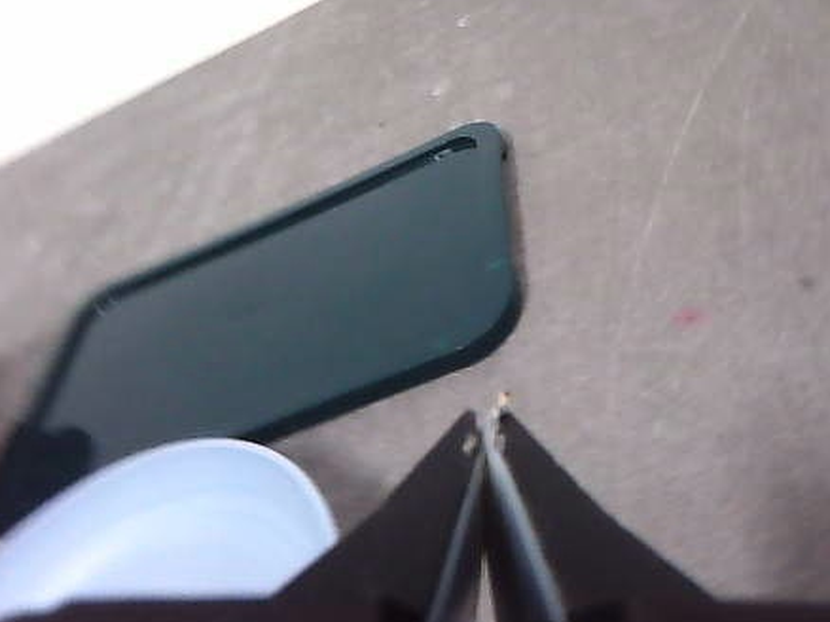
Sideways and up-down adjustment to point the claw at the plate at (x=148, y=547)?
Move the gripper 12.1 centimetres left and 13.2 centimetres down.
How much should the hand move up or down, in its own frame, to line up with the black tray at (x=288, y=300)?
The up/down offset of the black tray at (x=288, y=300) from the tool axis, in the tool frame, is 8.2 centimetres down.
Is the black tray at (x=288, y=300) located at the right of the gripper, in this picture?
no
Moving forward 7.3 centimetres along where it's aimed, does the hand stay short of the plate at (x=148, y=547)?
yes
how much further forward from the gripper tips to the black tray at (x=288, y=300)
25.2 centimetres forward.
